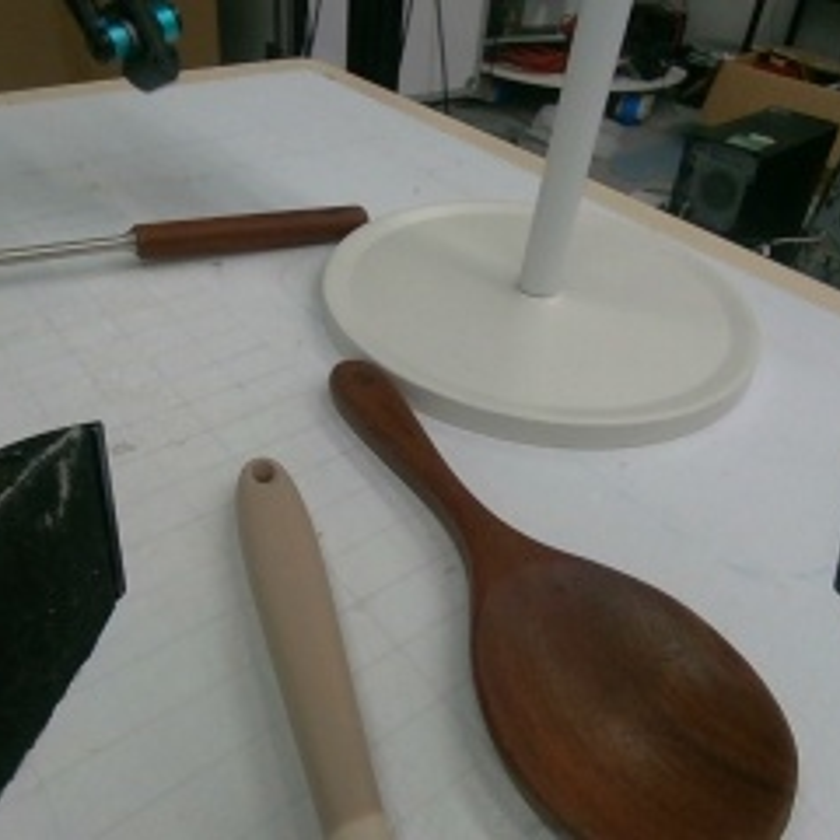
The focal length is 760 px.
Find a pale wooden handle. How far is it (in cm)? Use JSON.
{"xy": [278, 540], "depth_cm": 22.8}
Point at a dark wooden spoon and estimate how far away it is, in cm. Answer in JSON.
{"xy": [638, 733], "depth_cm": 18.8}
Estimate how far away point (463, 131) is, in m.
0.583
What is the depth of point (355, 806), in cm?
16.6
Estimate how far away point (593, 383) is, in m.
0.311
